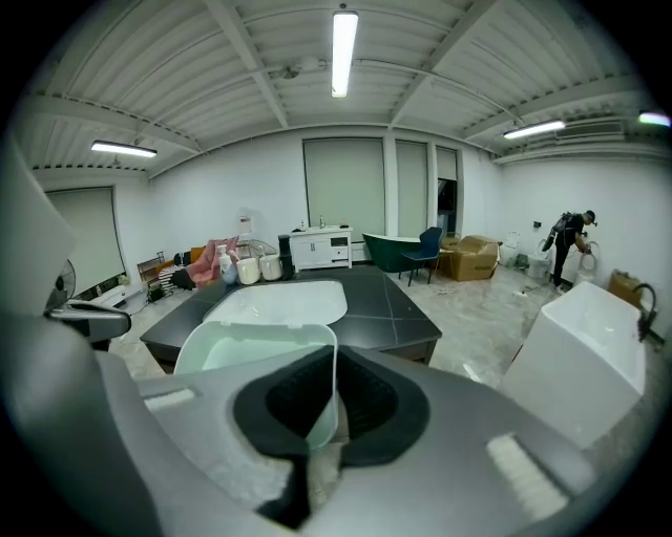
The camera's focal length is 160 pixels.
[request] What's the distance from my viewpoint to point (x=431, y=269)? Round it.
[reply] approx. 2.24 m
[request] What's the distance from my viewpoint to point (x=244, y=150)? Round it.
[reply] approx. 2.34 m
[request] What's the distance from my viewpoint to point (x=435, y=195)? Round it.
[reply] approx. 2.87 m
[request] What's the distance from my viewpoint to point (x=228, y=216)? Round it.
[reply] approx. 2.66 m
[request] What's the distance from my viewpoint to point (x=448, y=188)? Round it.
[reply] approx. 3.07 m
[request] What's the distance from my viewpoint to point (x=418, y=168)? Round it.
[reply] approx. 2.81 m
